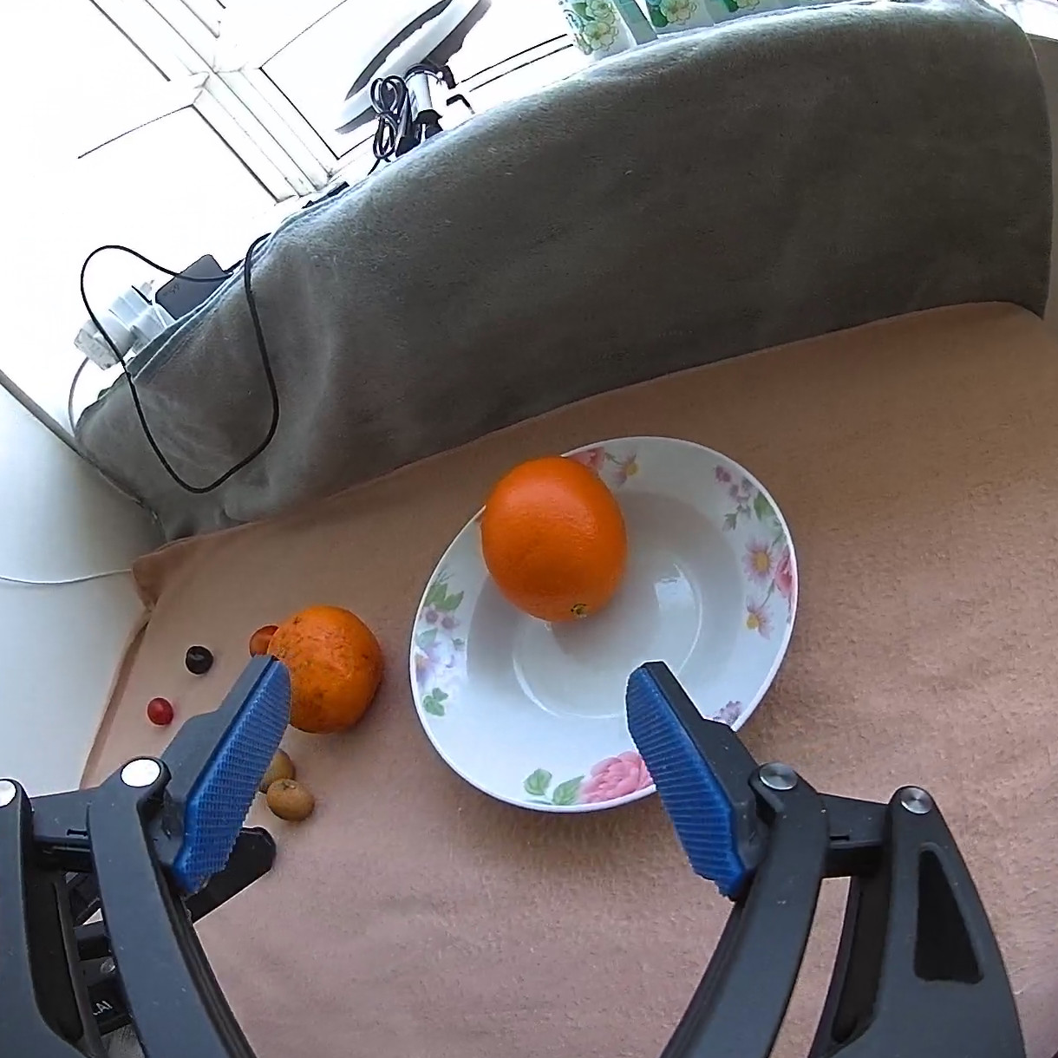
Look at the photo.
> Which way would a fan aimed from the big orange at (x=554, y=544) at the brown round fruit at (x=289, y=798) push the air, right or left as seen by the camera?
Left
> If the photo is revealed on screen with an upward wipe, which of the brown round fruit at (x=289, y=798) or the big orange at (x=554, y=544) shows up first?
The brown round fruit
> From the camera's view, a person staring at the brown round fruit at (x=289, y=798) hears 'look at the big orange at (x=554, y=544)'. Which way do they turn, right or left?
Right
